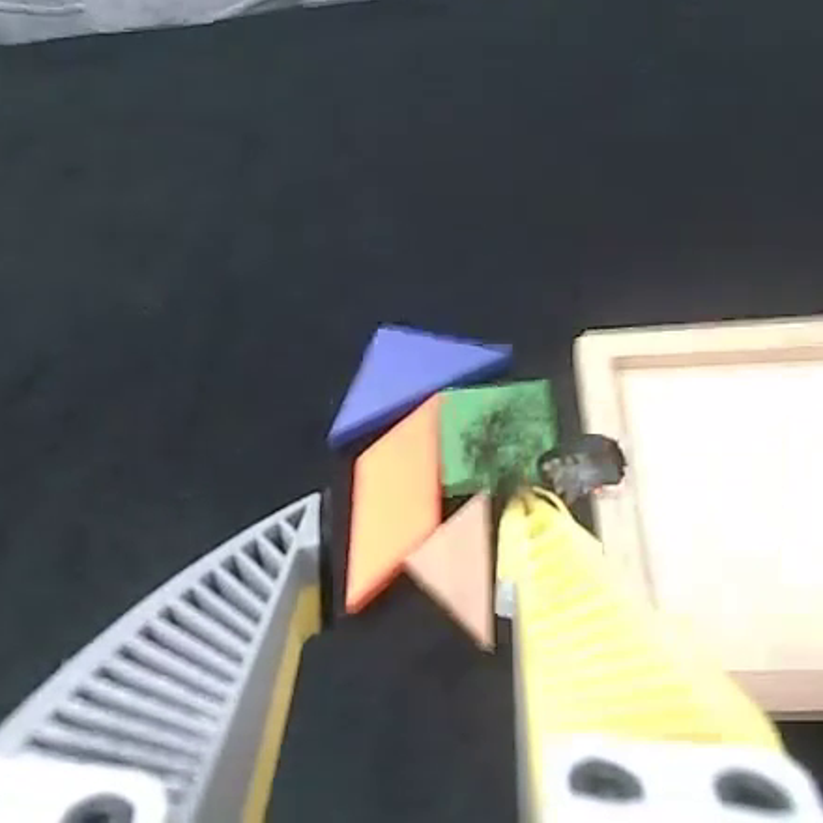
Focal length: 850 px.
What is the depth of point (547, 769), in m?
0.075
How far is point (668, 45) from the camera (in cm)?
36.9
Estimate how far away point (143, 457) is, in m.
0.289
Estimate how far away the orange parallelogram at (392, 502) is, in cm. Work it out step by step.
Physical size: about 2.8 cm
Edge pixels: (351, 500), (442, 506)
Size in the image = sqrt((442 - 351)^2 + (506 - 500)^2) = 91 px
Distance from the camera = focal length * physical size / size in the image = 850 * 2.8 / 91 = 26.2 cm
